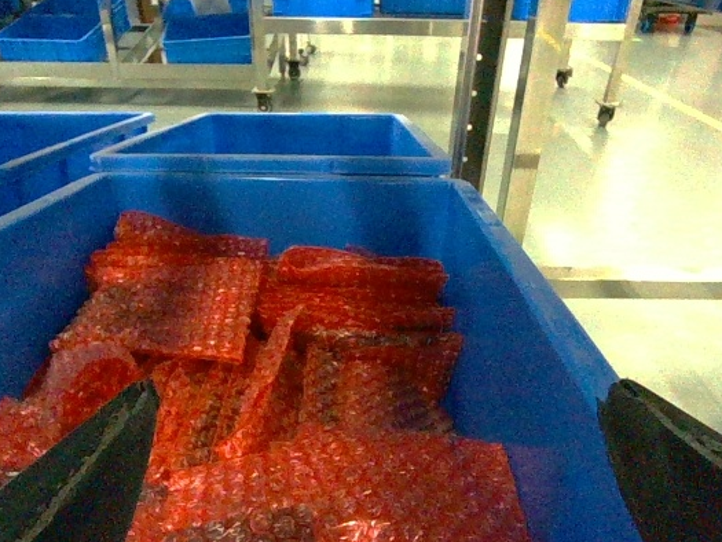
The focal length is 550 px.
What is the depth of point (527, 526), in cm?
23.5
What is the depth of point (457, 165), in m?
0.797
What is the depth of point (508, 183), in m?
0.776
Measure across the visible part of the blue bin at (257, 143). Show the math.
True span ≈ 34.9 cm
Opposite edges: (124, 142), (435, 145)
Span in the image = √((435 − 124)² + (145 − 142)²) = 311 px
